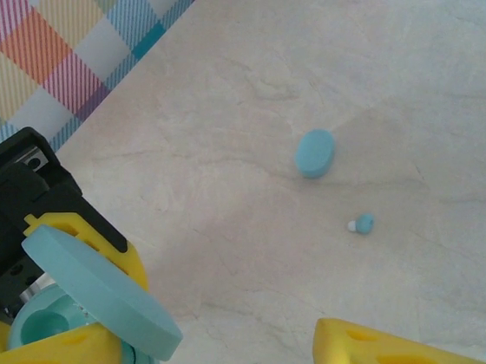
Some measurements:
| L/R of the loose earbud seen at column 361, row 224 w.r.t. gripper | right |
